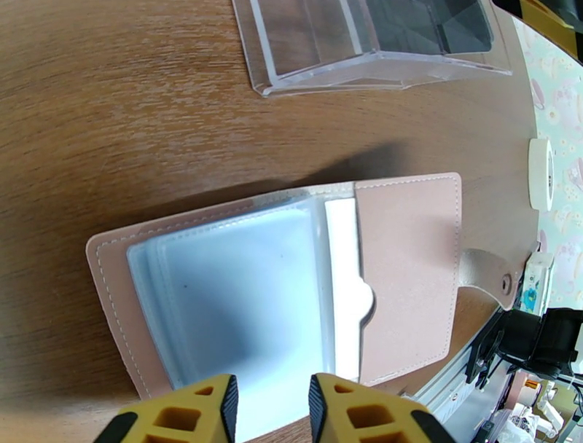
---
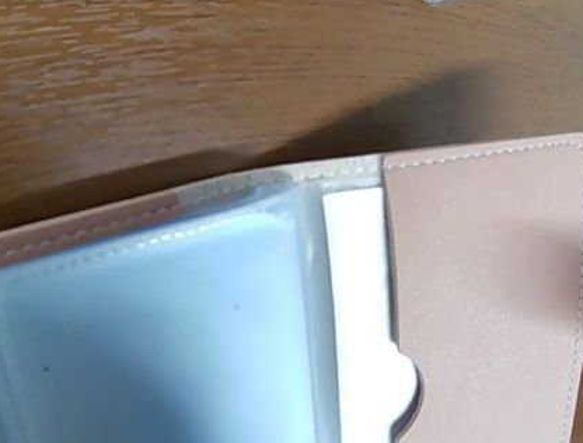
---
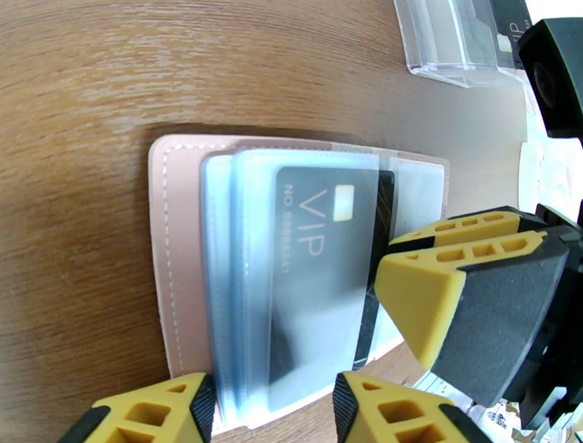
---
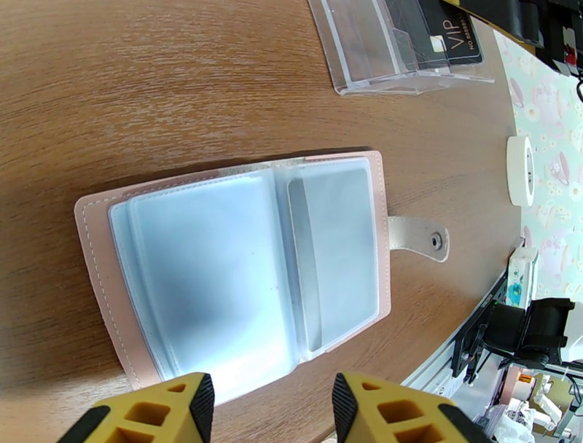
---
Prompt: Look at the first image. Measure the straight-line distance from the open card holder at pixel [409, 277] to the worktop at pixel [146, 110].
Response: Approximately 11.8 centimetres

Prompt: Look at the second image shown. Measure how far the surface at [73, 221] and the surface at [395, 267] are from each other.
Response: Approximately 6.0 centimetres

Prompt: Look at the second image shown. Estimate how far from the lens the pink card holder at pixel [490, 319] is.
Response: Approximately 12.1 centimetres

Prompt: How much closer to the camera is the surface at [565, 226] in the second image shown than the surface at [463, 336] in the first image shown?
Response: 11.4 centimetres

